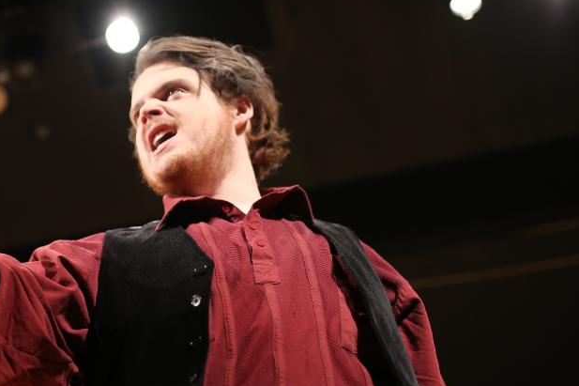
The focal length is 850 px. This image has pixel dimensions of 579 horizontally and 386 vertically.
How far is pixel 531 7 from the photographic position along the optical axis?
3198mm

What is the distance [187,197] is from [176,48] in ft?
1.44

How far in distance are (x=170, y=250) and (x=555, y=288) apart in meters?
2.57

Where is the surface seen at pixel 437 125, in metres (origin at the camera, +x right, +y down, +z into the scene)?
(0.57, -0.26, 3.36)

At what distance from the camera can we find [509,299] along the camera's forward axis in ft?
11.6

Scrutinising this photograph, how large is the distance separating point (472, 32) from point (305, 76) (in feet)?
2.05

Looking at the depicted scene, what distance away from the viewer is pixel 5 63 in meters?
3.03

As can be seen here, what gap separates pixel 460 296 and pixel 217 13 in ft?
4.90

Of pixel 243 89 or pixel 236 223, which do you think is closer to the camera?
pixel 236 223

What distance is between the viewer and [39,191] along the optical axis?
3363 mm

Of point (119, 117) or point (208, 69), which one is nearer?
point (208, 69)

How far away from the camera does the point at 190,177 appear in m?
1.56

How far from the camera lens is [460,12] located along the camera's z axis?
3.01m

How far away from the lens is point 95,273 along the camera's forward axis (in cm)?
129

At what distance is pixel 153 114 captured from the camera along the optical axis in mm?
1600

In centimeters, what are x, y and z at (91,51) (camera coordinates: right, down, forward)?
(-73, -53, 312)

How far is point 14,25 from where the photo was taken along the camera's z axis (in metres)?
3.02

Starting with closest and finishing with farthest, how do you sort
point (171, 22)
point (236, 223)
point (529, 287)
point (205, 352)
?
point (205, 352) < point (236, 223) < point (171, 22) < point (529, 287)

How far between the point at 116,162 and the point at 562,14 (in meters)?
1.75

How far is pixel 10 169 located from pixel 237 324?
2398 millimetres

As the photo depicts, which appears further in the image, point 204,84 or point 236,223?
point 204,84

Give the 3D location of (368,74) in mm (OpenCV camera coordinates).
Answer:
(293, -443, 3278)

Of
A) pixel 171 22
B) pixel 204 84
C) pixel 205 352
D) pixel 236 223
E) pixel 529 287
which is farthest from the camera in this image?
pixel 529 287
